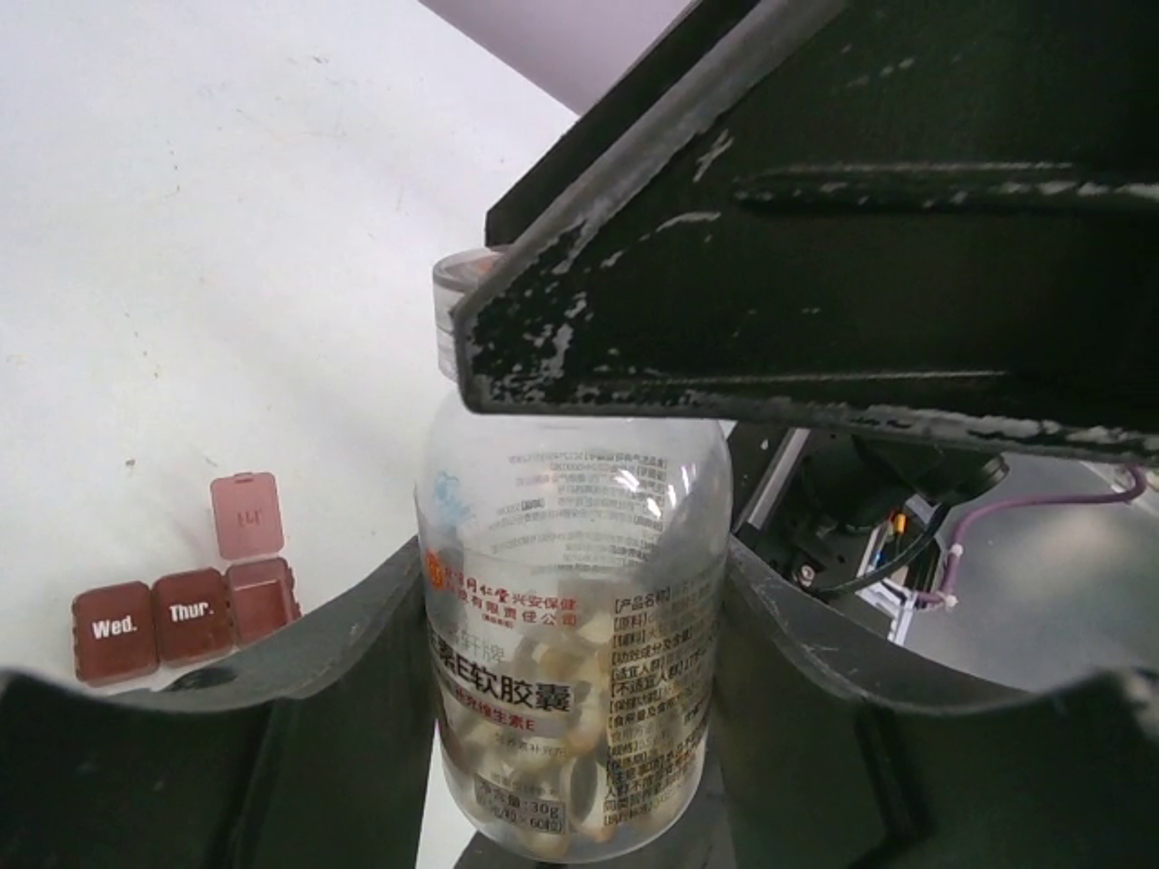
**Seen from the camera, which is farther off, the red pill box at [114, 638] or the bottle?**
the red pill box

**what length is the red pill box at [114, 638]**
1.6 in

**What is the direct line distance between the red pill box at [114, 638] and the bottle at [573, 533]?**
11.3 in

